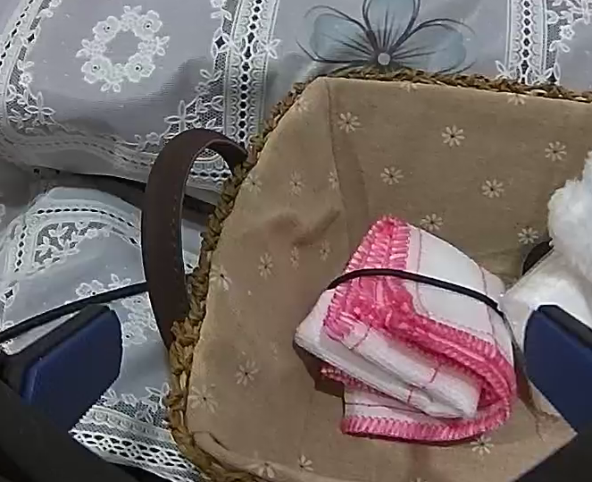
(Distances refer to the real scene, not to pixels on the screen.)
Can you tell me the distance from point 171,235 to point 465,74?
152 mm

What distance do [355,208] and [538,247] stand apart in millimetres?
89

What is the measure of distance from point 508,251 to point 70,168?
226 mm

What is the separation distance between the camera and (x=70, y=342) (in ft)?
0.404

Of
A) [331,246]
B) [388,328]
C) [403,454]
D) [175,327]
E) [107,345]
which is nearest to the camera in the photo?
[107,345]

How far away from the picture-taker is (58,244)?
321 millimetres

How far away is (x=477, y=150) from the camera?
289mm

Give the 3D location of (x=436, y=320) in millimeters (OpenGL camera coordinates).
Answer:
(50, -29, -238)

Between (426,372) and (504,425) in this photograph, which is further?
(504,425)

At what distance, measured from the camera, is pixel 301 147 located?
27.6 cm

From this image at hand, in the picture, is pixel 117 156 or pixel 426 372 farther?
pixel 117 156

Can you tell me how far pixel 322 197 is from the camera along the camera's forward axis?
29.5 centimetres

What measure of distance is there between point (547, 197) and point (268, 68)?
0.465ft

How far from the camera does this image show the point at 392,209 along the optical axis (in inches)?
12.45

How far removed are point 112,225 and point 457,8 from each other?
197 millimetres

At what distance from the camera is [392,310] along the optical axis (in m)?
0.234

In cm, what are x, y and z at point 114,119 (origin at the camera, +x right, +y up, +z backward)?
(-8.4, 5.5, -29.8)

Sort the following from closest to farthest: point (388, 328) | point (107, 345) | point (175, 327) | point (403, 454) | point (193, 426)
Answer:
point (107, 345) < point (193, 426) < point (175, 327) < point (388, 328) < point (403, 454)

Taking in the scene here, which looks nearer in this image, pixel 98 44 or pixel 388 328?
pixel 388 328

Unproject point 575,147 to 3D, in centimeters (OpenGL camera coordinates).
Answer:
(12.4, 4.0, -27.7)

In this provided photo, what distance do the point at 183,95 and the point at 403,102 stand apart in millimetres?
99

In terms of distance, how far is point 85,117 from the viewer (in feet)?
0.976

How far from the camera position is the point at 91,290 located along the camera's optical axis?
0.309 m
